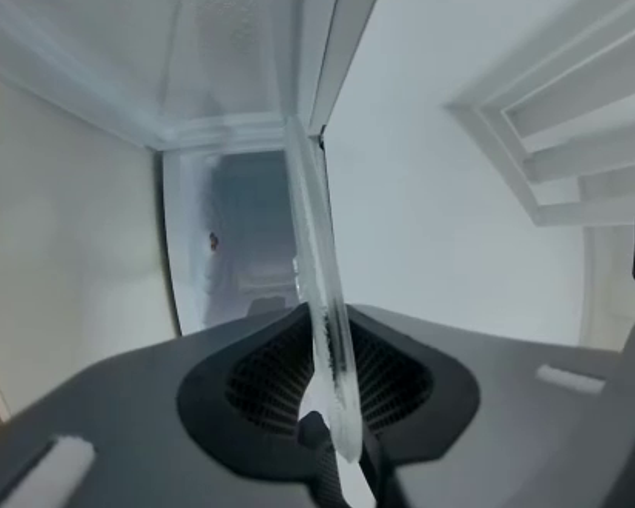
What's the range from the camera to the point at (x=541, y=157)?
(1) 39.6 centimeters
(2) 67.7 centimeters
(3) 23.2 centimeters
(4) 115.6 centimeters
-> 2
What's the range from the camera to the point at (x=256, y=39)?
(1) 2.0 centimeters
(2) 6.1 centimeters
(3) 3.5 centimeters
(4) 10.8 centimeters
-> 4
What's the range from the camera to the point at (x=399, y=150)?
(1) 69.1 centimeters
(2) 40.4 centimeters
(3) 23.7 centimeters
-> 1
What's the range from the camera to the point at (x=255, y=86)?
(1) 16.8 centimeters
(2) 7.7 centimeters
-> 1
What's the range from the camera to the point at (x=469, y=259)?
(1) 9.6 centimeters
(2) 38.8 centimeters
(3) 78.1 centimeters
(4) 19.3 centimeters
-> 3
